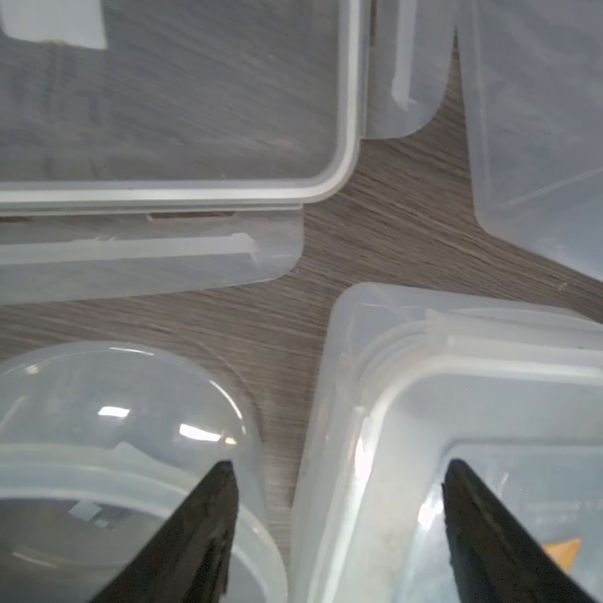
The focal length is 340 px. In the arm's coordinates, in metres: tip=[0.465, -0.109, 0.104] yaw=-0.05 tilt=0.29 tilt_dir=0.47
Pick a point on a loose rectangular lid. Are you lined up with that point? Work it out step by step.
Loose rectangular lid: at (93, 103)
Going straight down, the gripper lands at: (292, 342)
Gap right in the picture ~ -0.065 m
Gap up in the picture ~ 0.099 m
Picture right, in the arm's axes = (cos(yaw), sin(yaw)) = (cos(-0.05), sin(-0.05)) = (0.999, -0.050)
Picture up, in the arm's axes = (-sin(yaw), cos(yaw)) = (0.050, 0.999)
Move = gap right * picture right + gap up * picture up = -0.065 * (0.999, -0.050) + 0.099 * (0.050, 0.999) = (-0.060, 0.102) m
Goal = tip + move = (0.465, -0.109) + (-0.060, 0.102) = (0.405, -0.007) m
Length of the move = sqrt((-0.060)**2 + 0.102**2) = 0.118 m
Lined up (within 0.02 m)? 0.118 >= 0.02, so no
